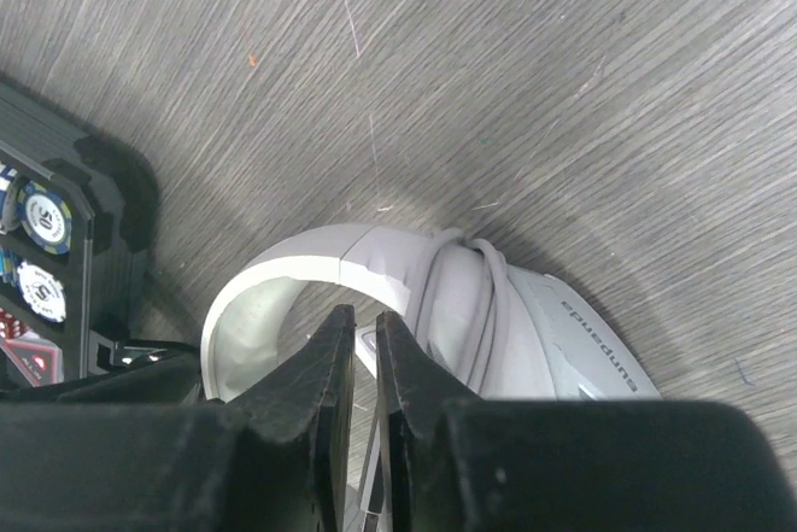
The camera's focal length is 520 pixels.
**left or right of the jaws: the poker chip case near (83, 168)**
Left, that's it.

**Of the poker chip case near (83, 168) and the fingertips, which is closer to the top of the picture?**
The poker chip case near (83, 168) is closer to the top edge than the fingertips.

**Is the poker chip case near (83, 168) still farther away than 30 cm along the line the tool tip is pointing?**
No.

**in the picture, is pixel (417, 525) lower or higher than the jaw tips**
Pixel (417, 525) is lower in the picture.

